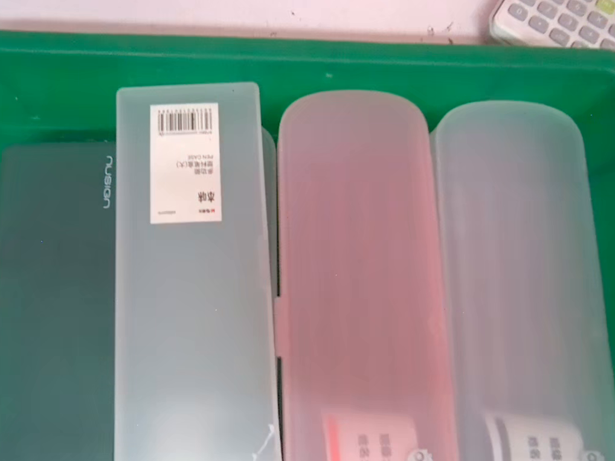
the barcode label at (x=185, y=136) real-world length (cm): 5.7
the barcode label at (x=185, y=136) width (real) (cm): 3.4
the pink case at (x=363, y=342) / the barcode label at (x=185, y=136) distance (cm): 12.7
